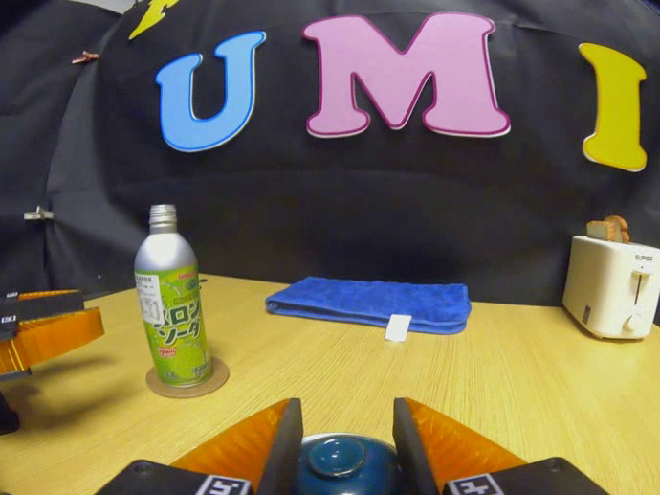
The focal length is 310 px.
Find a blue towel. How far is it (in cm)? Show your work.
Position in the image: (330, 300)
Opposite edges: (266, 300), (469, 309)
Size in pixels = √((469 − 266)² + (309 − 300)²) = 203 px
Real size ≈ 38.1 cm
Depth = focal length × real size ÷ size in pixels = 310 × 38.1 ÷ 203 = 58.2 cm
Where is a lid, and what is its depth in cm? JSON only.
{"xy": [347, 472], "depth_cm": 9.6}
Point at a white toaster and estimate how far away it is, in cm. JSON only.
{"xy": [602, 257], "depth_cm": 37.3}
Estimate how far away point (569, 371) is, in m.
0.301
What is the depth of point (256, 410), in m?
0.259
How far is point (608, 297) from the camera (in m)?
0.352
